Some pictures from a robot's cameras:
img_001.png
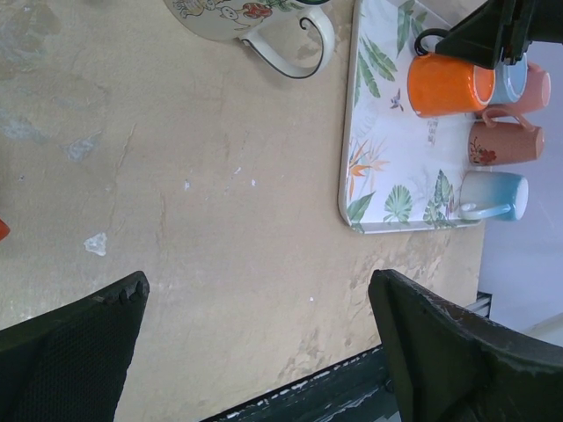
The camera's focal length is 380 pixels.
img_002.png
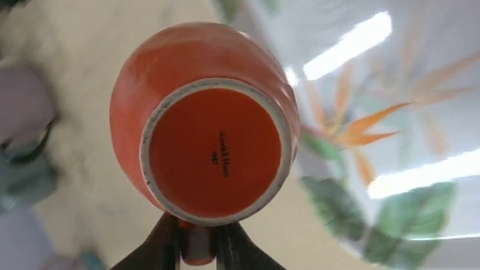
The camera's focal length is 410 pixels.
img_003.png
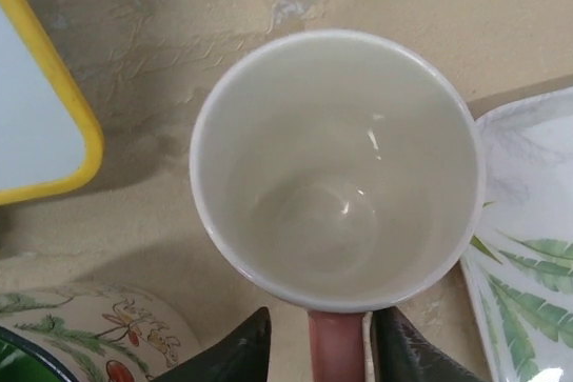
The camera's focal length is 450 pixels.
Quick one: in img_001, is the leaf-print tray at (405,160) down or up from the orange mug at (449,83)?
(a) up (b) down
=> (b) down
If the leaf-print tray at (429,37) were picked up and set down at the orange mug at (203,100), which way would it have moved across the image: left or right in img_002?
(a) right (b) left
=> (b) left
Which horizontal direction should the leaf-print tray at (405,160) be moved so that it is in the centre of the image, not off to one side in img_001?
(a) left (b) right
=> (a) left
